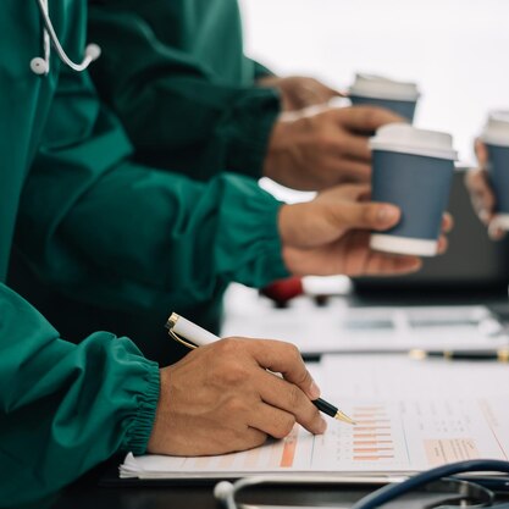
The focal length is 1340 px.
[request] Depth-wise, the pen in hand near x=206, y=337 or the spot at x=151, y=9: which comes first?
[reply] The pen in hand near x=206, y=337.
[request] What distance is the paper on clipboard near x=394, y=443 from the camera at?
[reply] ~808mm.
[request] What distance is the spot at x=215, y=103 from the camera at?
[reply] ~1231mm.
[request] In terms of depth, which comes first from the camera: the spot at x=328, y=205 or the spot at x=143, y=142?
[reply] The spot at x=328, y=205.
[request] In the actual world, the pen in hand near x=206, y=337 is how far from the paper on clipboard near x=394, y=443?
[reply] ~138mm.
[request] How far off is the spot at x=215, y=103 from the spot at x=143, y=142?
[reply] ~82mm.
